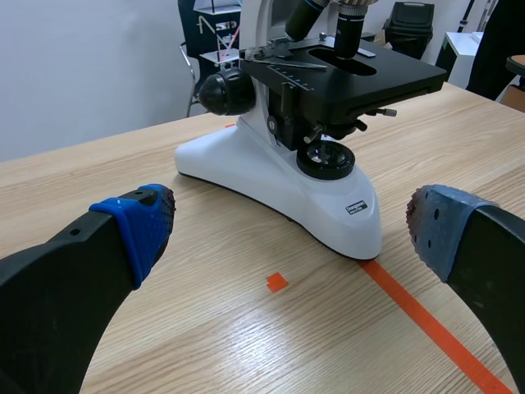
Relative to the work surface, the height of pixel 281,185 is 0.056 meters.
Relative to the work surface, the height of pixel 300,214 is 0.033 meters.
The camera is 0.281 meters above the work surface.
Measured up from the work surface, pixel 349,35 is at 0.211 meters.
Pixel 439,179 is 0.000 meters above the work surface.
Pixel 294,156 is 0.076 meters above the work surface.
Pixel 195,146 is 0.054 meters above the work surface.
